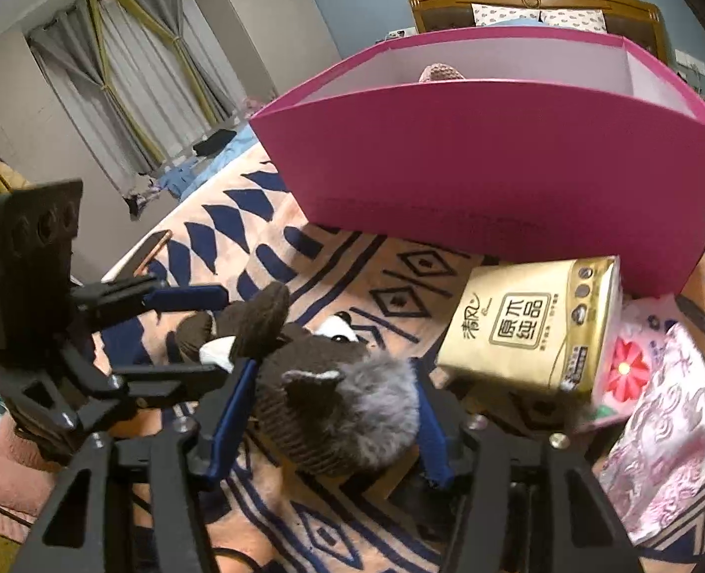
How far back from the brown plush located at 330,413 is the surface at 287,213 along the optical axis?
~17.9 cm
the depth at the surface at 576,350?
~7.7 cm
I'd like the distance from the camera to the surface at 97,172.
~129.9 cm
